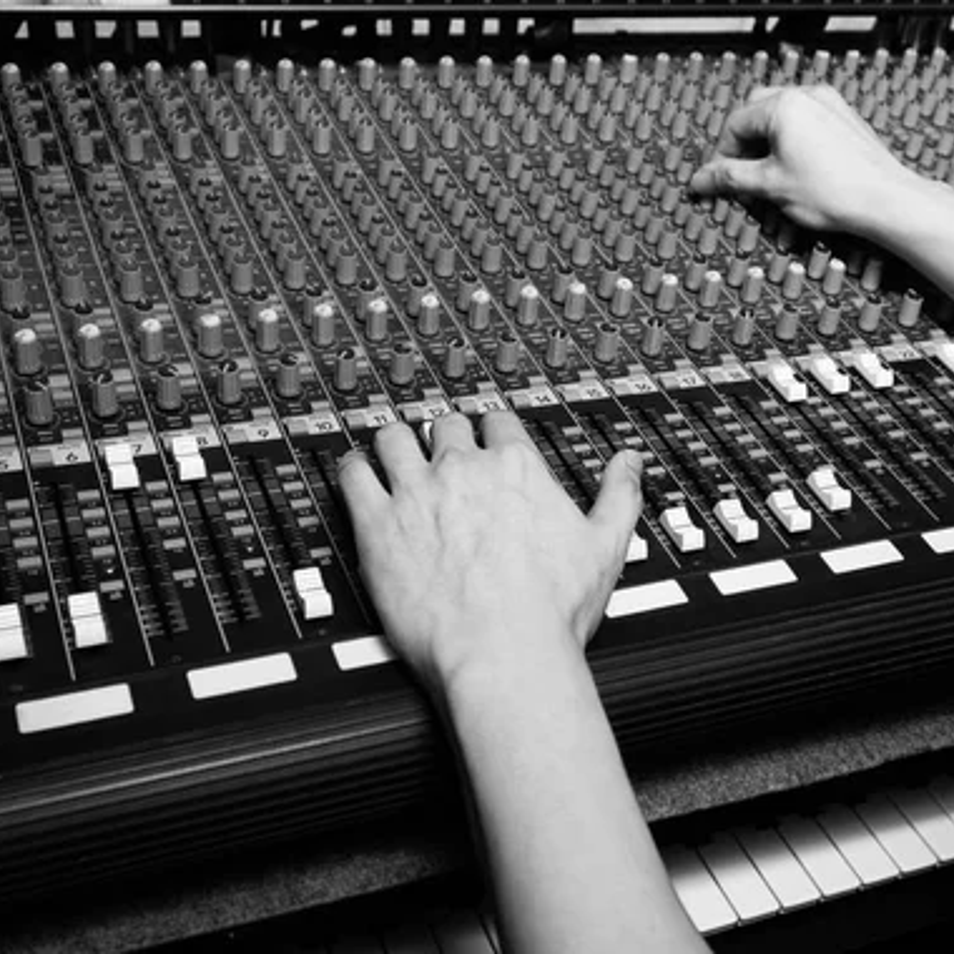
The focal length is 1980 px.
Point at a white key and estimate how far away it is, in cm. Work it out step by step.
Location: (857, 844)
Opposite edges: (824, 809), (887, 879)
Span in pixels = sqrt((887 - 824)^2 + (879 - 809)^2) = 94 px
True span ≈ 5.5 cm
Depth = focal length * true span / span in pixels = 1980 * 5.5 / 94 = 115.9 cm
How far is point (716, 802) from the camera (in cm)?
107.1
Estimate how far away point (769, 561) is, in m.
1.034
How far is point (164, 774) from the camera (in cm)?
89.9
